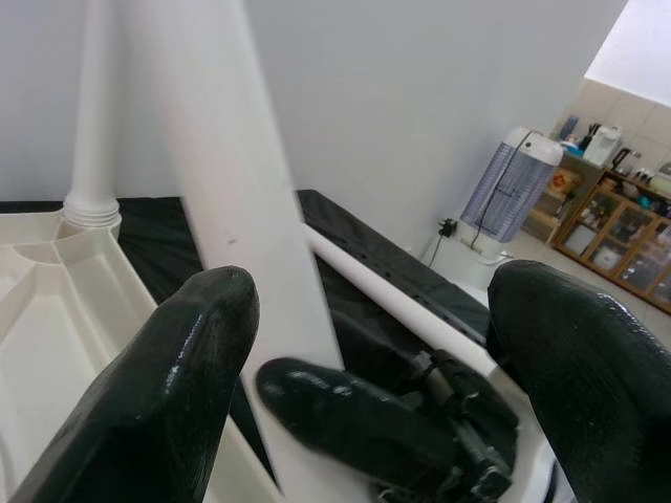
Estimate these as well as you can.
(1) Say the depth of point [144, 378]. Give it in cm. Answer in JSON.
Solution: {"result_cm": 6.0}
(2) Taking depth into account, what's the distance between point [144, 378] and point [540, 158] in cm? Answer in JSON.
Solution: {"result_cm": 118.6}
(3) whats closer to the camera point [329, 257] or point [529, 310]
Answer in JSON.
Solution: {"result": "point [529, 310]"}
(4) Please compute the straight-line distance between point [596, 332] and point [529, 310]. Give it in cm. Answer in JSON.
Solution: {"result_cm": 1.7}
